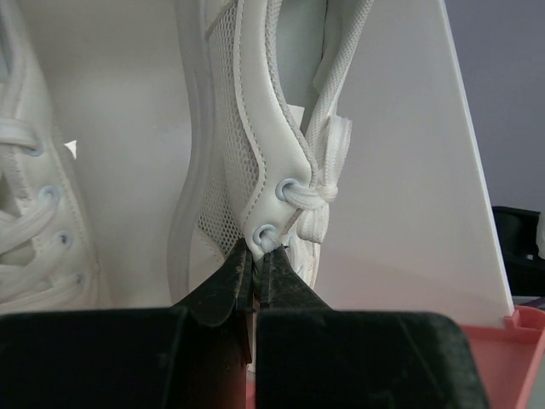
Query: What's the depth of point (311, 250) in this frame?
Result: 13.3 cm
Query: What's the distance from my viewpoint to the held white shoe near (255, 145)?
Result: 11.6 cm
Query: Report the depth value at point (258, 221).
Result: 12.1 cm
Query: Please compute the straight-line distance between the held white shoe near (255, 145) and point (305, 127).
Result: 2.8 cm
